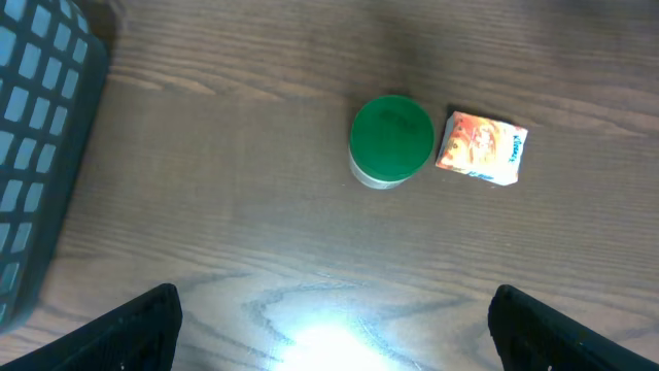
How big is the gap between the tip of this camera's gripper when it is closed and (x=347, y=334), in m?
0.256

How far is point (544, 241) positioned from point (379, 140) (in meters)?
0.208

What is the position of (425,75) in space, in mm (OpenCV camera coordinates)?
(98, -116, 352)

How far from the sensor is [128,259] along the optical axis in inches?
13.29

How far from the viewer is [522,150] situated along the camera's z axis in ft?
1.116

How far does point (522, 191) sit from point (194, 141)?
1.119ft

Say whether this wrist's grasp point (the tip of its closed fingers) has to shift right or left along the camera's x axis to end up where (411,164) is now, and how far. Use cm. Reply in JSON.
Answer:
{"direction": "right", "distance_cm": 6.2}

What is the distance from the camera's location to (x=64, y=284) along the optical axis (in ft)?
1.100

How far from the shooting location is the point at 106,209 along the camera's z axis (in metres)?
0.343

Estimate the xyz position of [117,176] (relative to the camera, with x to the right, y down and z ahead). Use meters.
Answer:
(-0.224, -0.009, 0.347)

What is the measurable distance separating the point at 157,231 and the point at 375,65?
28.5 centimetres

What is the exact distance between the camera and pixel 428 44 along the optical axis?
0.356 meters

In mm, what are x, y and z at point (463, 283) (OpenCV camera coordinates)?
(129, 96, 328)

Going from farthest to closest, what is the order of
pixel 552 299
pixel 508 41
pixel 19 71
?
pixel 508 41 > pixel 552 299 > pixel 19 71

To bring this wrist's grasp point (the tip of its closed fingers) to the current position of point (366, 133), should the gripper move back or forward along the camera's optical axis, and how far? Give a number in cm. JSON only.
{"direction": "forward", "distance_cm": 16.6}

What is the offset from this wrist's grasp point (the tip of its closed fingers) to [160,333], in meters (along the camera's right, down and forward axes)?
(-0.046, 0.006, -0.006)

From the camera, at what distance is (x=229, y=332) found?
1.076 ft

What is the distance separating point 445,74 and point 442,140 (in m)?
0.073

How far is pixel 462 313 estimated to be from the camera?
1.065 ft

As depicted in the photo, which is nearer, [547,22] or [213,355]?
[213,355]

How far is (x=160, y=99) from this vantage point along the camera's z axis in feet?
1.168

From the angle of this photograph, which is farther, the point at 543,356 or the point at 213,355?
the point at 213,355

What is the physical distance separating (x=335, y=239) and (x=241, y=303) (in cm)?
11.2

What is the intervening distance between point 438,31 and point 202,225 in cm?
32.1

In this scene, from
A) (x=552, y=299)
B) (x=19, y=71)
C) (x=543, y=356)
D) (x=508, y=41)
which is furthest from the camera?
(x=508, y=41)

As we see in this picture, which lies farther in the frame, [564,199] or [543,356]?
[564,199]

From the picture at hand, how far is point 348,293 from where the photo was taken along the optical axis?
329 millimetres
